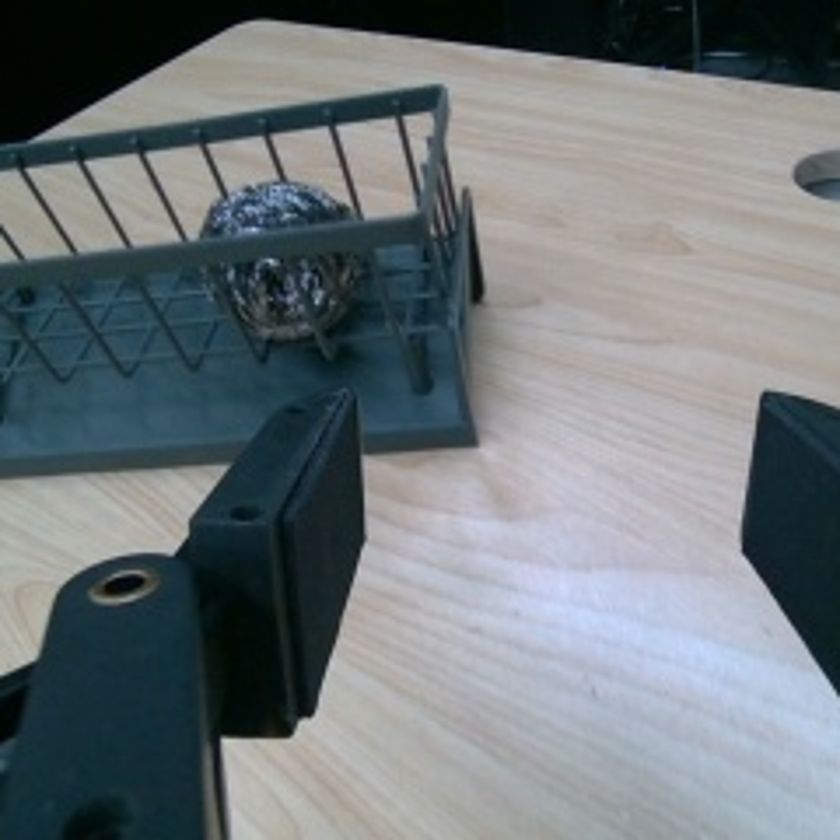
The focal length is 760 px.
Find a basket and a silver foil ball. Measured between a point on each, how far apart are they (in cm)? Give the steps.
Basket: pixel (15, 264), depth ≈ 24.1 cm
Silver foil ball: pixel (285, 292), depth ≈ 26.1 cm
Difference in the image plane ≈ 8.2 cm
Depth difference = 26.1 - 24.1 = 2.0 cm
Straight-line distance = sqrt(difference in the image plane^2 + depth difference^2) = sqrt(8.2^2 + 2.0^2) = 8.4 cm
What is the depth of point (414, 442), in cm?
29.5
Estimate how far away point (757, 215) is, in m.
0.369
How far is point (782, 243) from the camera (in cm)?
35.2
